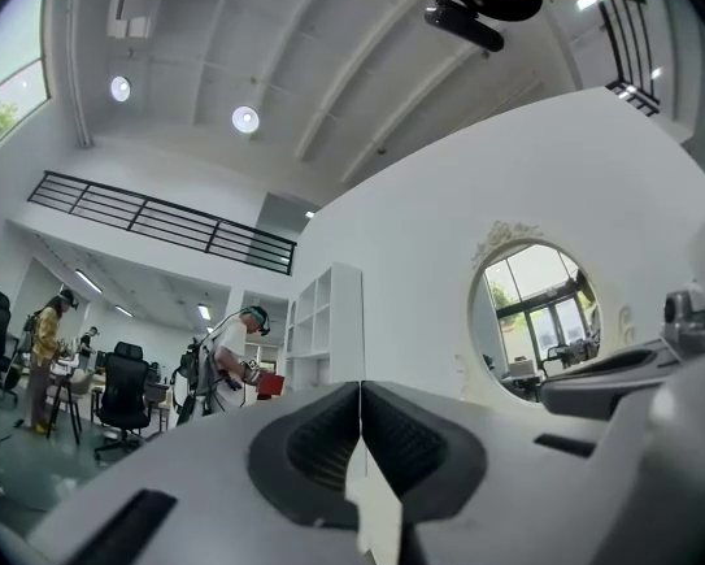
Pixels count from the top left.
the spot at pixel x=227, y=253 vs the spot at pixel x=320, y=359, which is further away
1) the spot at pixel x=227, y=253 2) the spot at pixel x=320, y=359
1

Ranking the spot at pixel x=442, y=408 and the spot at pixel x=457, y=395 by distance from the camera, which comes out farther?
1) the spot at pixel x=457, y=395 2) the spot at pixel x=442, y=408
1

Depth of the spot at pixel x=195, y=217 from the viewer?
1) 1.73 m 2) 3.01 m 3) 5.25 m
2

Checking: how far is the spot at pixel x=457, y=395 from the spot at pixel x=364, y=114?
1) 5.03 m 2) 2.45 m
1

Tell me which of the spot at pixel x=364, y=114 and the spot at pixel x=501, y=342 is more distant from the lens.
1) the spot at pixel x=364, y=114 2) the spot at pixel x=501, y=342
1

what's the real distance the spot at pixel x=320, y=359 to the spot at pixel x=195, y=217
1) 12.28 m 2) 3.57 m 3) 6.62 m 4) 1.93 m
2

Tell me how far it is between the spot at pixel x=227, y=253 and the spot at pixel x=442, y=408.
1) 1.96 m 2) 2.77 m 3) 5.55 m 4) 3.92 m
4

